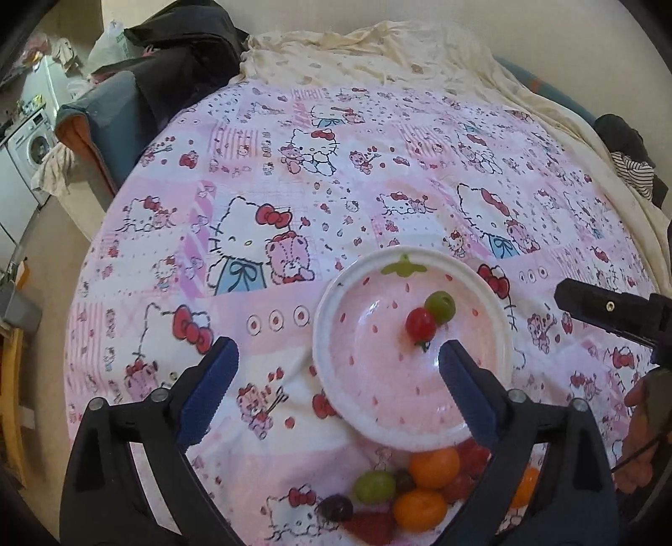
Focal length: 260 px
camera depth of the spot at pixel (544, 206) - 13.8 in
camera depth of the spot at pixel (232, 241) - 10.3 in
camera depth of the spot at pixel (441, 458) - 5.9 in
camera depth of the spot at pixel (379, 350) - 9.1 in
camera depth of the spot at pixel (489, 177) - 14.9 in
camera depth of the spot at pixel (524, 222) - 12.6 in
